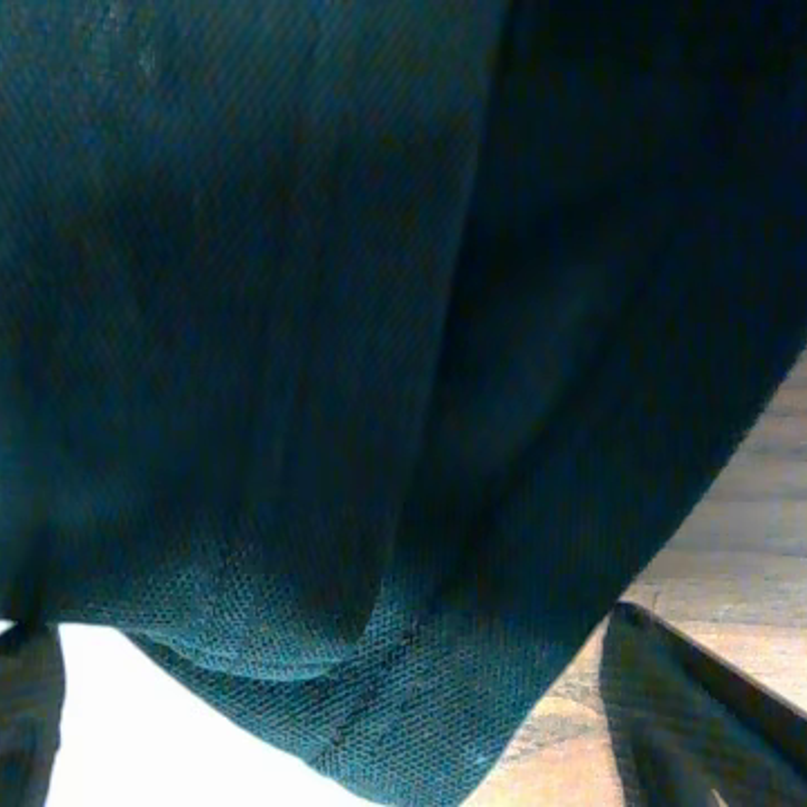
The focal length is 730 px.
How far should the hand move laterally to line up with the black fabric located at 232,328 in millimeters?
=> 11 left
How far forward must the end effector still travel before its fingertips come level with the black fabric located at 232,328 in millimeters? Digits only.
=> 9
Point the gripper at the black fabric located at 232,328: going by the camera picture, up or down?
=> up
